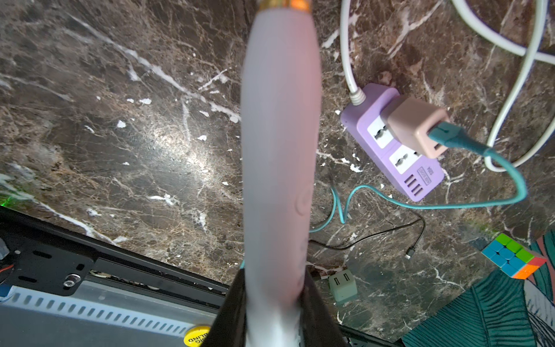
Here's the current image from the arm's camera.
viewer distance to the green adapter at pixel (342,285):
12.9 in
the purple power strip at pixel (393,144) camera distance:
8.2 in
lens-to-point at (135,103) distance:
6.7 in
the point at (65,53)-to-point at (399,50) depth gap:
2.0 in
